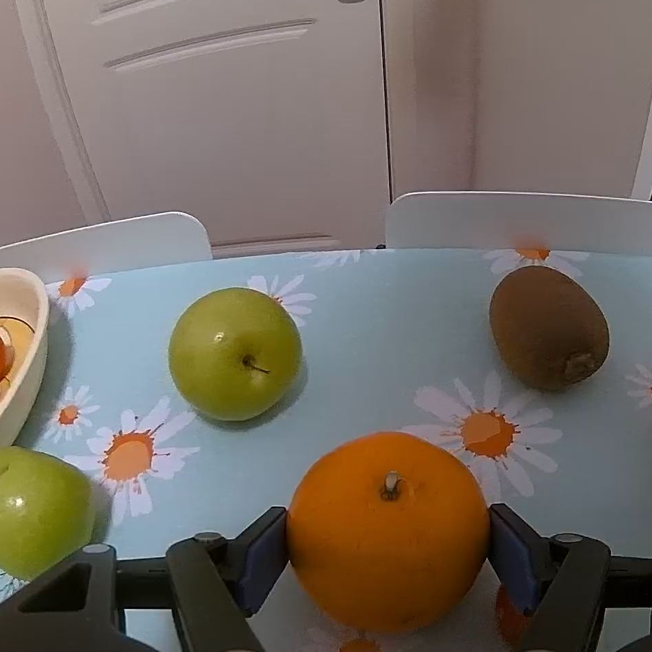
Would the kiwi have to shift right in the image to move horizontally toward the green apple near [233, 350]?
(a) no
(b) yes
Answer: (a)
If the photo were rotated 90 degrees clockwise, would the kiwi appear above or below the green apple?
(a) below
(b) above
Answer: (a)
